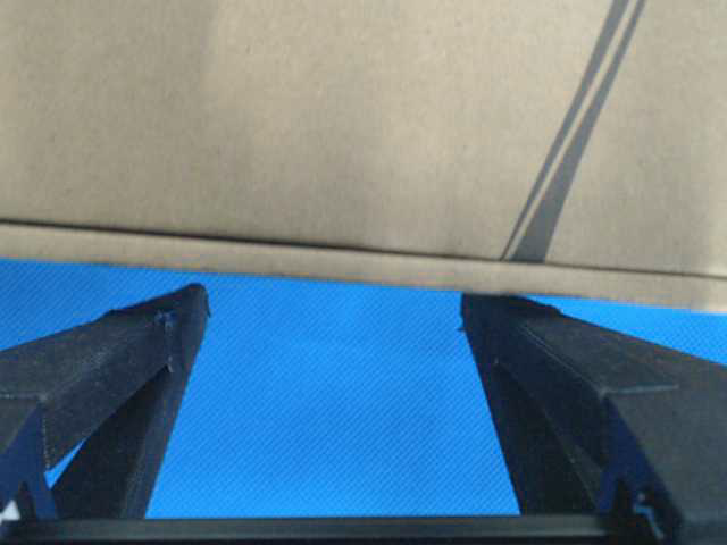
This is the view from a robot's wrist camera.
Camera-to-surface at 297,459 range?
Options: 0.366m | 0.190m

0.190m

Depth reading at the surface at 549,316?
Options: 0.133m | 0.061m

0.133m

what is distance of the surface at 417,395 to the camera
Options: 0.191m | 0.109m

0.191m

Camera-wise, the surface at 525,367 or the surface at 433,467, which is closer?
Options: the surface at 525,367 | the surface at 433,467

the surface at 525,367

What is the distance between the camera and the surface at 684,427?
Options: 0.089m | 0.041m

0.089m

